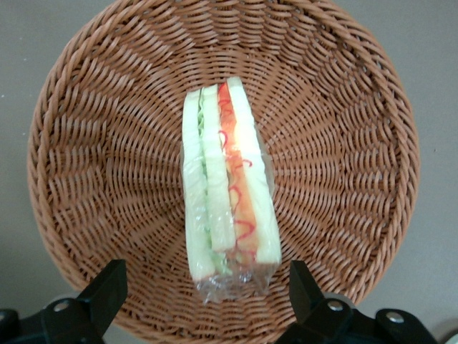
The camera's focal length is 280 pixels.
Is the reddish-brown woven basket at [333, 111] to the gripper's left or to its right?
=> For alignment with the reddish-brown woven basket, the direction of travel is right.
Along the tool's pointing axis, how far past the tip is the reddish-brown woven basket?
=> The forward offset of the reddish-brown woven basket from the gripper's fingertips along the gripper's axis is 96 mm.
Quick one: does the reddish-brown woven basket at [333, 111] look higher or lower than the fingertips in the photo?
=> In the photo, the reddish-brown woven basket at [333, 111] appears higher than the fingertips.
